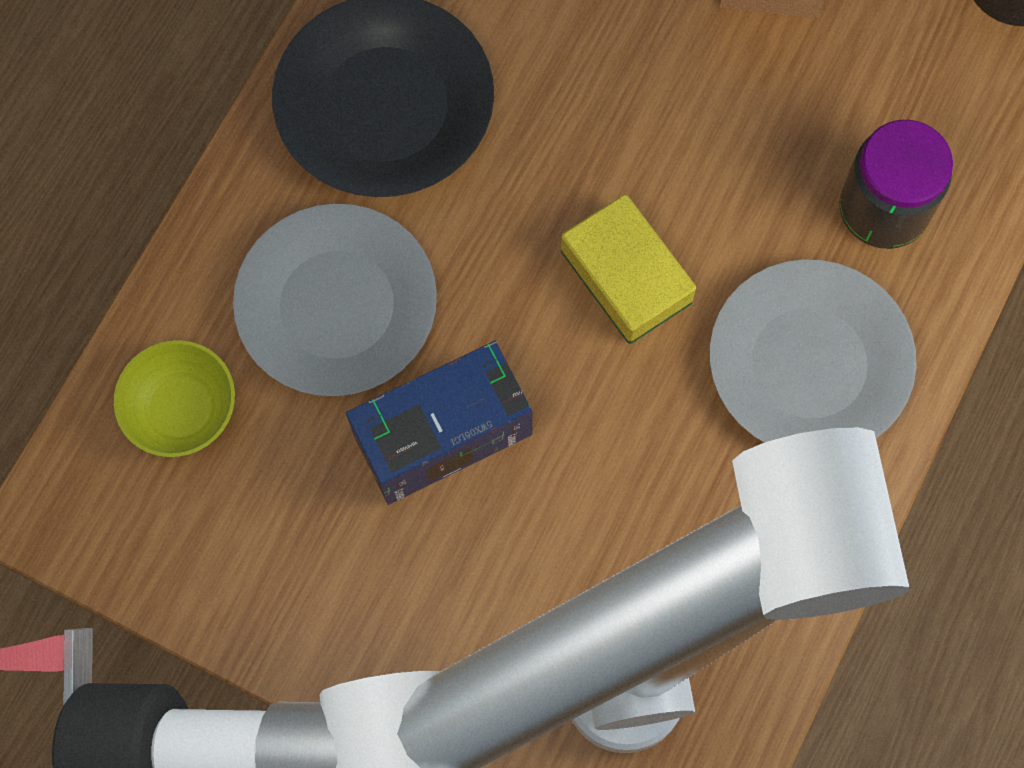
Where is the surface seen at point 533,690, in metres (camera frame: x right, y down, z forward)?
(0.011, 0.156, 0.927)

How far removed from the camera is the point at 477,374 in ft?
4.736

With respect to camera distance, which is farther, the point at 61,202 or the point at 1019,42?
the point at 61,202

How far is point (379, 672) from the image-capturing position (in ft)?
4.767

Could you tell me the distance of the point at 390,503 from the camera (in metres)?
1.489

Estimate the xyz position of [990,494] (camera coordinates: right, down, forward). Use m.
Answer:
(0.581, 0.134, 2.212)

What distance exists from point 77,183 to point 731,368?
1140mm

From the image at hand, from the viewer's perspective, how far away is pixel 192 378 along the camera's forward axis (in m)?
1.520

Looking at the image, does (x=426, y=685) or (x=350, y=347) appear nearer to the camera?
(x=426, y=685)

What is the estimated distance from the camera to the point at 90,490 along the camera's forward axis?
58.96 inches

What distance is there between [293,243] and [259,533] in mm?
249

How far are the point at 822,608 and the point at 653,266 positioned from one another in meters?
0.653

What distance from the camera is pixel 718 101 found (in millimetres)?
1592

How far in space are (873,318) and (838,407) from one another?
82 mm

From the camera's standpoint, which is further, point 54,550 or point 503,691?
point 54,550

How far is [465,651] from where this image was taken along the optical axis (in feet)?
4.780

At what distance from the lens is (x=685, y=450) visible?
150.2cm

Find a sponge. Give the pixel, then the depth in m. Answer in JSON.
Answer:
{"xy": [627, 268], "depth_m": 1.507}
